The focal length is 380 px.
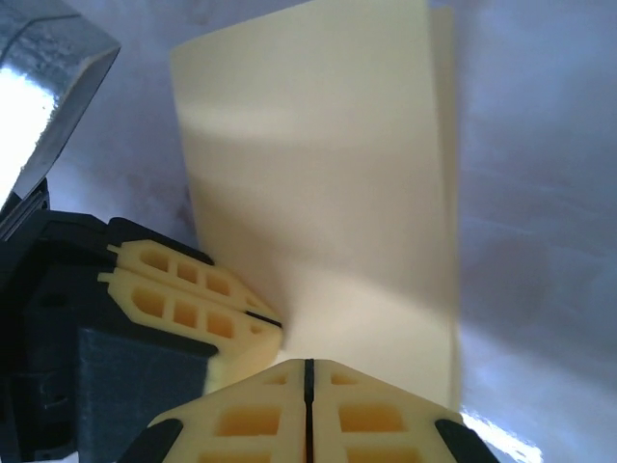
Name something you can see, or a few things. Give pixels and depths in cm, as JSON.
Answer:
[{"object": "paper", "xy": [318, 174], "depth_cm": 13.3}]

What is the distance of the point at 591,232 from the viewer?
3.90 inches

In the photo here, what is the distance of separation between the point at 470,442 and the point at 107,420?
0.095 metres

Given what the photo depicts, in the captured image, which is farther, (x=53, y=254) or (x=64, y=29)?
(x=53, y=254)

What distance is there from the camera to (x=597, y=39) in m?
0.094

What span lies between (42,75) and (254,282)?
0.324 feet

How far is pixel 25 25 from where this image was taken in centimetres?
6.3

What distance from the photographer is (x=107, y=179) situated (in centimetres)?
18.3

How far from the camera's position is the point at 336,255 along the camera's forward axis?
13.3 centimetres

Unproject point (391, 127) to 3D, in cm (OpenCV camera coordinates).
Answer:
(2.6, -3.4, 12.0)

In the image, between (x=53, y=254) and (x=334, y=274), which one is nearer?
(x=53, y=254)

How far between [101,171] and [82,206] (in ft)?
0.081

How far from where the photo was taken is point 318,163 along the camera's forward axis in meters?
0.129

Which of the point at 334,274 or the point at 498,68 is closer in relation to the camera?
the point at 498,68

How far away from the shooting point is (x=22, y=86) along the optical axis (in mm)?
66

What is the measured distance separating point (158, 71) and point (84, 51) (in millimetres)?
101

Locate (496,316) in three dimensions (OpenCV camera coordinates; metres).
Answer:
(0.055, 0.024, 0.111)

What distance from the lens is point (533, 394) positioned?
10.9 centimetres
